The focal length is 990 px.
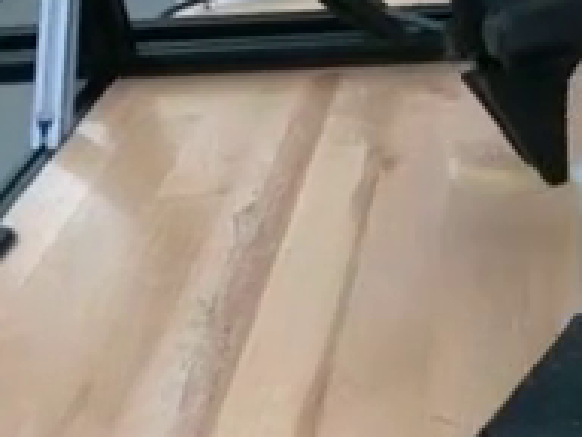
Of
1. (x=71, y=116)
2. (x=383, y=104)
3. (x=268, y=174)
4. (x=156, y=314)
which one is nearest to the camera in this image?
(x=156, y=314)

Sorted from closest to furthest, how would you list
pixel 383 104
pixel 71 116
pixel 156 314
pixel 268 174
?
pixel 156 314
pixel 268 174
pixel 383 104
pixel 71 116

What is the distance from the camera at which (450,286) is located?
20.19 inches

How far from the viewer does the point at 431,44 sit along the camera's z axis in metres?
0.743

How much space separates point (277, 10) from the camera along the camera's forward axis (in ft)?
2.791

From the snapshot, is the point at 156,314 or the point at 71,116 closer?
the point at 156,314

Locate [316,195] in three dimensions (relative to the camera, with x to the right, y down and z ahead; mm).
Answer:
(18, -14, 614)

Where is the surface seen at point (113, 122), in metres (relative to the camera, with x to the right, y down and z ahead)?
(-0.122, -0.070, 0.748)

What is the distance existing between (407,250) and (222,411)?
0.463 feet

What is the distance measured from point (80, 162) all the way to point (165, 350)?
231mm

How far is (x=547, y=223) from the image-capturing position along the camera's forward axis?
0.543 m

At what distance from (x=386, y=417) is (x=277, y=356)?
7.4 centimetres

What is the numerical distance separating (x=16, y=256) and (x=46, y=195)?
0.068 meters

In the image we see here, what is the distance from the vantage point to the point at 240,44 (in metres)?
0.797

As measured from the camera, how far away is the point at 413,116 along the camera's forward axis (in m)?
0.682

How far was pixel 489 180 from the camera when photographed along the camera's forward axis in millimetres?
592

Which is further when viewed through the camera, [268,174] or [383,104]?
[383,104]

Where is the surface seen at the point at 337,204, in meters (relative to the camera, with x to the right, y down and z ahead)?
(0.030, -0.008, 0.599)

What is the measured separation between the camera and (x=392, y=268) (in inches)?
21.08

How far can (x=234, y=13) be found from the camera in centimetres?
83.4

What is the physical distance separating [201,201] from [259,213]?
1.66 inches

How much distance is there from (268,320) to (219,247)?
80 millimetres

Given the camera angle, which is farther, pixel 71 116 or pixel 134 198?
pixel 71 116
